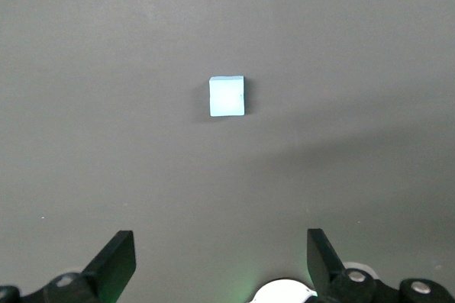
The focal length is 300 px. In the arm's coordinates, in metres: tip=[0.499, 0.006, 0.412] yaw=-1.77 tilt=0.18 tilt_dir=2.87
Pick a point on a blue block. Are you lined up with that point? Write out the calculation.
Blue block: at (227, 102)
Where the gripper would land: (237, 116)
Gap right in the picture ≈ -0.016 m
Gap up in the picture ≈ 0.024 m
Picture right, in the arm's axes = (cos(yaw), sin(yaw)) = (cos(-1.77), sin(-1.77)) = (-0.198, -0.980)
Picture up, in the arm's axes = (-sin(yaw), cos(yaw)) = (0.980, -0.198)
Move = gap right × picture right + gap up × picture up = -0.016 × (-0.198, -0.980) + 0.024 × (0.980, -0.198) = (0.027, 0.011) m
Target = tip + move = (0.499, 0.006) + (0.027, 0.011) = (0.526, 0.017) m
Length of the move = √(0.027² + 0.011²) = 0.029 m
Lined up (within 0.02 m)? 0.029 ≥ 0.02, so no
